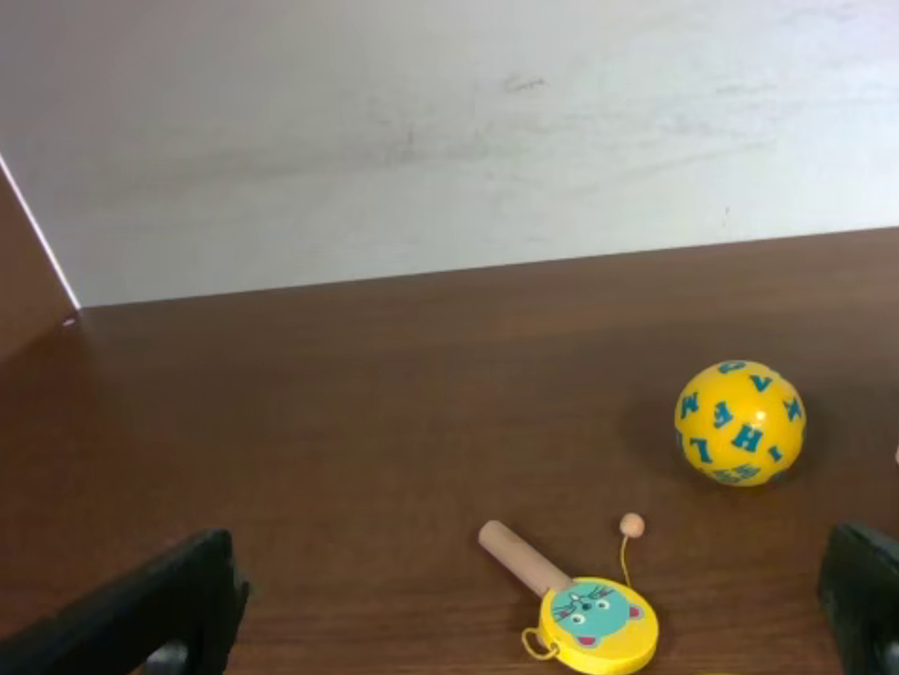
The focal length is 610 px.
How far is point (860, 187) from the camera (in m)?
0.601
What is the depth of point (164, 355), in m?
0.564
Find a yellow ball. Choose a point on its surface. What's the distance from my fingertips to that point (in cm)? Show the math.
Where the fingertips would meet: pixel (533, 557), depth ≈ 9.5 cm
Yellow ball: pixel (737, 417), depth ≈ 31.4 cm
Ahead = object depth - fingertip depth = 31.4 - 9.5 = 21.9 cm
Right of the fingertips ≈ 10.3 cm
Down from the fingertips ≈ 0.6 cm
Straight-line distance = sqrt(ahead^2 + right^2 + down^2) = sqrt(21.9^2 + 10.3^2 + 0.6^2) = 24.2 cm
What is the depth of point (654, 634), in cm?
25.5
